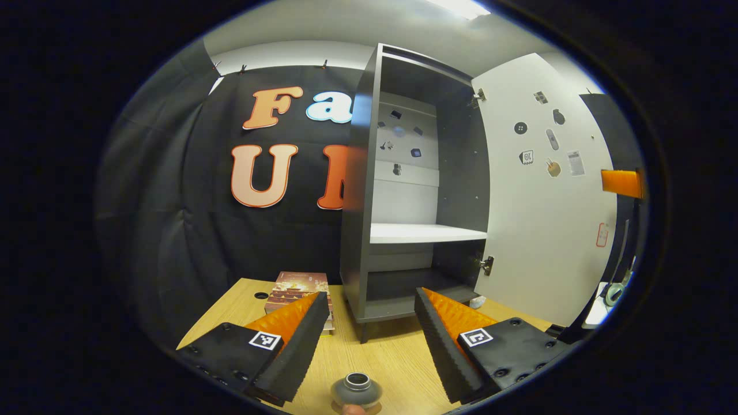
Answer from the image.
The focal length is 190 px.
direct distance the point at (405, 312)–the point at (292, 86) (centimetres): 58
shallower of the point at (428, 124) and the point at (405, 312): point at (405, 312)
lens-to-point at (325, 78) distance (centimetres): 36
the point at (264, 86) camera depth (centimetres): 33
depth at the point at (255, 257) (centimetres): 33
